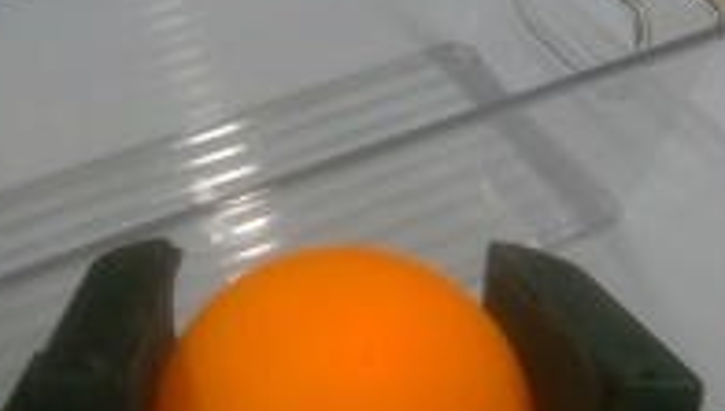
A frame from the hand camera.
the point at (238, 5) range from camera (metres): 0.246
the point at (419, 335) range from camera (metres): 0.067
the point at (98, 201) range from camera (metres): 0.246
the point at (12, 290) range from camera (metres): 0.146
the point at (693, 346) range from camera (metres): 0.232
